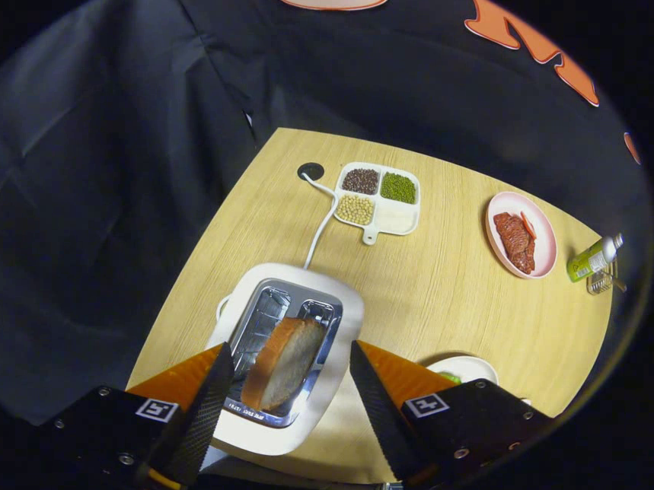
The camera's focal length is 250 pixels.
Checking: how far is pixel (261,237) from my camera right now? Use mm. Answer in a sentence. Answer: It's about 427 millimetres away.
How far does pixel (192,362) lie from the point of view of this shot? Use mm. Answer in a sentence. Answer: The camera is 106 millimetres from pixel (192,362).
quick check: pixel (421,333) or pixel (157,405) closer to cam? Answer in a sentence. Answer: Pixel (157,405) is closer to the camera.
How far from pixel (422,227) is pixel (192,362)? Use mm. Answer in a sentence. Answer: That's roughly 417 millimetres.
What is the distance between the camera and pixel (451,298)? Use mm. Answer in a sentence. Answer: Pixel (451,298) sits about 365 millimetres away.
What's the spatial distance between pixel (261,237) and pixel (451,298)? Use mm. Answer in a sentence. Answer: I get 346 millimetres.
